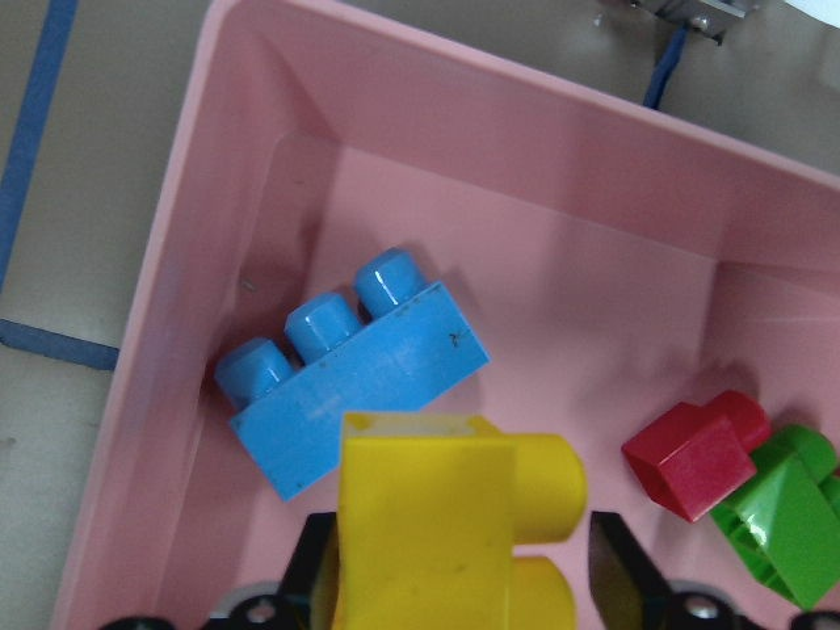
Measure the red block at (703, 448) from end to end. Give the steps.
True size ≈ 6.6 cm
Edges: (647, 491), (759, 406)
Apparent size = √((759 − 647)² + (491 − 406)²) = 141 px
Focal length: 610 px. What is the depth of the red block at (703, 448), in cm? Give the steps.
Distance = focal length × true size / apparent size = 610 × 6.6 / 141 = 28.6 cm
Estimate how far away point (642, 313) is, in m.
0.292
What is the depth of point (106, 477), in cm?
16.5
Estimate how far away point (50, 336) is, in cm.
25.0
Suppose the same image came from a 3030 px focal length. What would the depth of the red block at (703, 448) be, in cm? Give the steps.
Distance = focal length × true size / apparent size = 3030 × 6.6 / 141 = 141.8 cm
